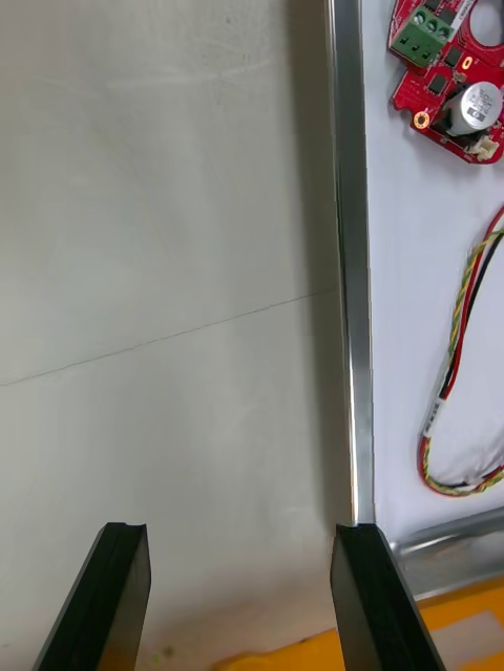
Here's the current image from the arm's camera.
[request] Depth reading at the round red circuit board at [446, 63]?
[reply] 0.159 meters.
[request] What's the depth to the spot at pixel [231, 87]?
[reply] 0.154 meters.
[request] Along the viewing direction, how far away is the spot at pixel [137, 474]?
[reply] 0.198 meters.
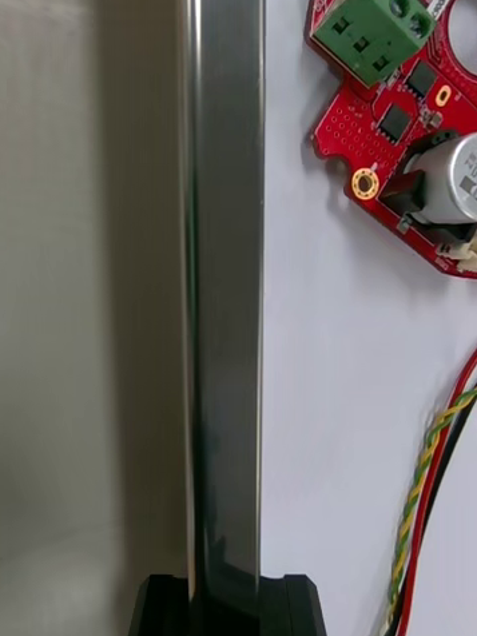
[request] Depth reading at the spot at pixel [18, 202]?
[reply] 0.086 meters.
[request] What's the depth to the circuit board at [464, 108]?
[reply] 0.125 meters.
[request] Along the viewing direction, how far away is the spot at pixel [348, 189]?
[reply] 0.116 meters.
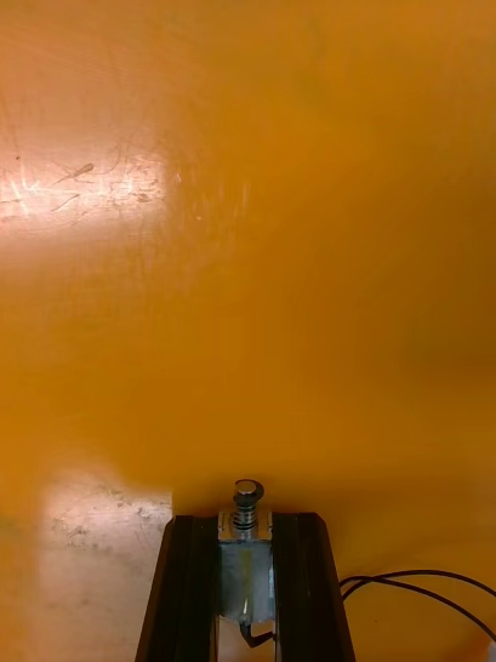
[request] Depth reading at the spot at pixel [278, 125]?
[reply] 0.080 meters.
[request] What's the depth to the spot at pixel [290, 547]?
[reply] 0.090 meters.
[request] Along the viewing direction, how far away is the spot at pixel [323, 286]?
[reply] 0.087 meters.
